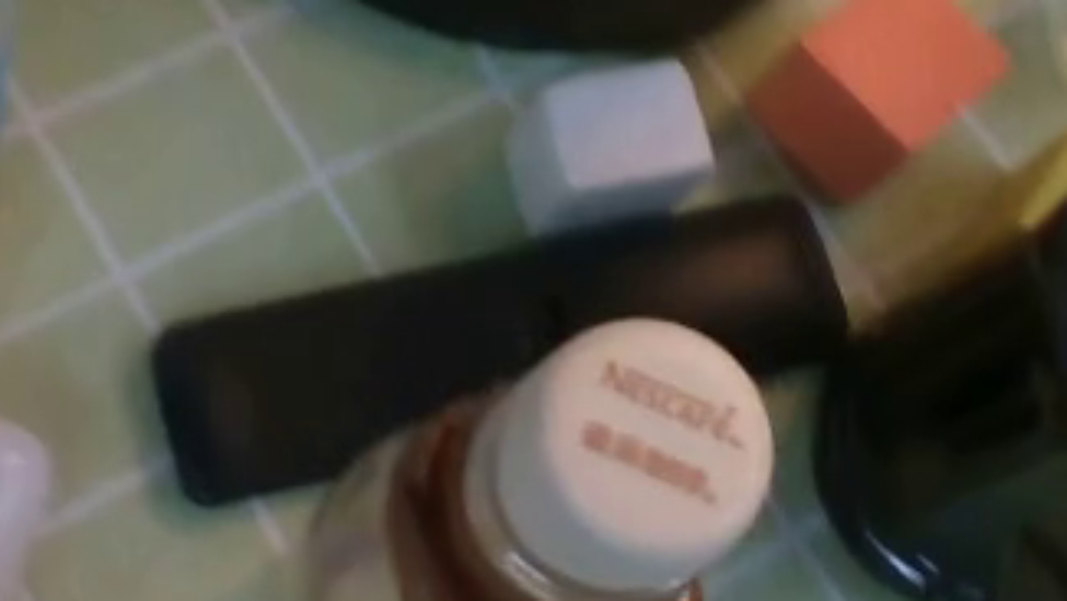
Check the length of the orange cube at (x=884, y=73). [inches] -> 1.9 in.
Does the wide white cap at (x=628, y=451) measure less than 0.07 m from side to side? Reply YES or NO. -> YES.
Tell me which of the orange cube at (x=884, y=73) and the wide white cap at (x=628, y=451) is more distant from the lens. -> The orange cube.
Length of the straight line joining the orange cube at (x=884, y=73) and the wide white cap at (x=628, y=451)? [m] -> 0.203 m.
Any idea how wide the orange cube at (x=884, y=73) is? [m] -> 0.033 m.
